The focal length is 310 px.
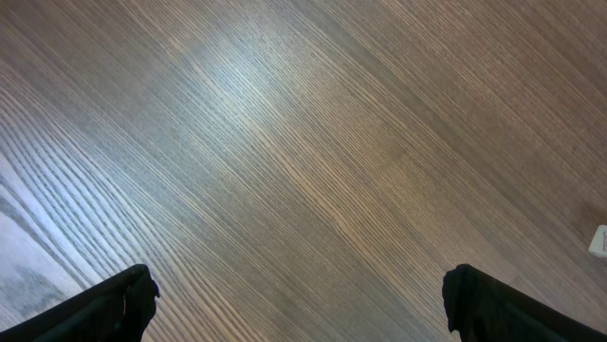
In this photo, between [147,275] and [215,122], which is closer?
[147,275]

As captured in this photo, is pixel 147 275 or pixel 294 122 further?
pixel 294 122

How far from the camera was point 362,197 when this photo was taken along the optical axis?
294 millimetres

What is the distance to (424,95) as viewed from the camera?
0.973 ft

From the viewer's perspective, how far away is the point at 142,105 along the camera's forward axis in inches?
11.47

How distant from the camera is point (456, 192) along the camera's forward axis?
0.296m

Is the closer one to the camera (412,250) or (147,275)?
(147,275)

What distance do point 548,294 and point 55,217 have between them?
48.1cm

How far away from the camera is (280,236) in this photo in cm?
29.2

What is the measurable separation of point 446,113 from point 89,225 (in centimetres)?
35.7

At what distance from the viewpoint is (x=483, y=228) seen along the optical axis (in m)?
0.296

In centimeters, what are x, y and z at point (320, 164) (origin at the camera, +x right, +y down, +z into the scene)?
(1.5, -0.7, 29.4)

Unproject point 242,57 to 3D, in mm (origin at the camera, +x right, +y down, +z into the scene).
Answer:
(-60, -109, 294)

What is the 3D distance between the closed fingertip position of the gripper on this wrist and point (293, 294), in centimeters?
21.4

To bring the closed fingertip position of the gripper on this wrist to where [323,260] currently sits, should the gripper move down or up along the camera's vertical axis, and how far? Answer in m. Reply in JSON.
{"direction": "down", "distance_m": 0.051}

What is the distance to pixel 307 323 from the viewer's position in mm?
292

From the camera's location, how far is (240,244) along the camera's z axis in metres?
0.291

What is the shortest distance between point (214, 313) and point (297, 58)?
0.256m

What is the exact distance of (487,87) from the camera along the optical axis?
29.8 centimetres

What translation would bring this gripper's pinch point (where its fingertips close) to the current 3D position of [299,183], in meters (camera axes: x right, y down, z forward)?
(-0.004, -0.022, 0.198)

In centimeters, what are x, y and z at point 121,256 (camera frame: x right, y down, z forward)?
(-17.3, 8.1, 28.9)

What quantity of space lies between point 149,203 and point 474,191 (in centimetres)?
31.2

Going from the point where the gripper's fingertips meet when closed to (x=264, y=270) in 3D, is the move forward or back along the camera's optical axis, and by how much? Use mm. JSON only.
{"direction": "forward", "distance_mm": 196}

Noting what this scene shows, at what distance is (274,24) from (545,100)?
0.903 feet

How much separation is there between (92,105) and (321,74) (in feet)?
0.722
